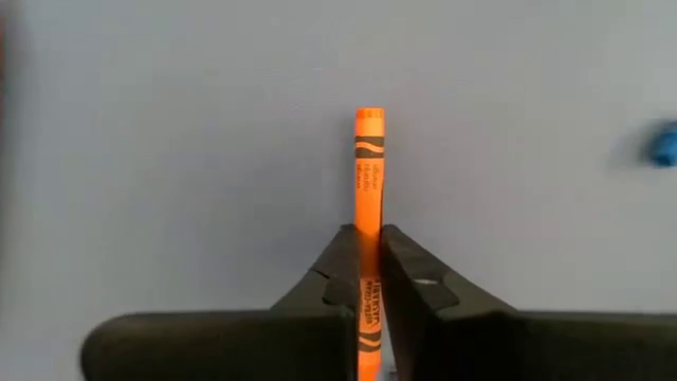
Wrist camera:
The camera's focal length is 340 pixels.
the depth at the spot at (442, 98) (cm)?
Roughly 12.0 centimetres.
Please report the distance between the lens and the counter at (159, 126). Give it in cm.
Roughly 10.3 centimetres.
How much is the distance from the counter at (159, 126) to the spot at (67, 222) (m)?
Roughly 0.039 metres.
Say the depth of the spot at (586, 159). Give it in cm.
Roughly 13.6 centimetres.
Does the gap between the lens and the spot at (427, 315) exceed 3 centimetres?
Yes.
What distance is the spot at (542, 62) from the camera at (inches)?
Roughly 5.0 inches.
